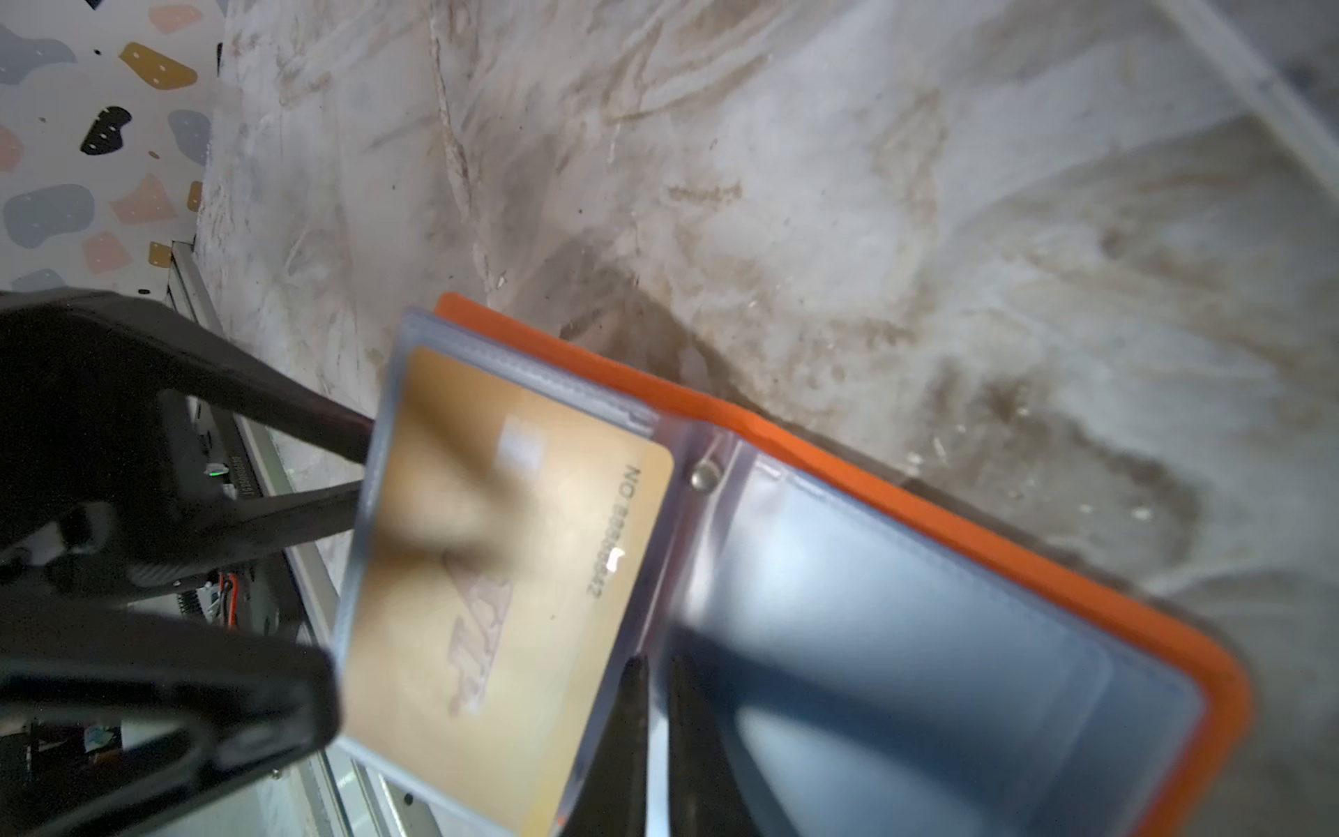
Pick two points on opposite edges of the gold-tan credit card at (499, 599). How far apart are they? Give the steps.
Actual size ≈ 5.3 cm
Edges: (368, 555), (614, 639)
Size in pixels = sqrt((614 - 368)^2 + (639 - 555)^2) = 260 px
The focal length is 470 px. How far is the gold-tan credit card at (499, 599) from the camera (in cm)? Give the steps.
Distance = focal length * actual size / size in pixels = 470 * 5.3 / 260 = 9.6 cm
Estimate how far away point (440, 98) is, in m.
0.163
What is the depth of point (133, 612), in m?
0.056
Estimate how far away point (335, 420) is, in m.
0.113
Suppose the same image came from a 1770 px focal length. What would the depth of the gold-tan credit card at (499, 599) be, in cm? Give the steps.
Distance = focal length * actual size / size in pixels = 1770 * 5.3 / 260 = 36.1 cm
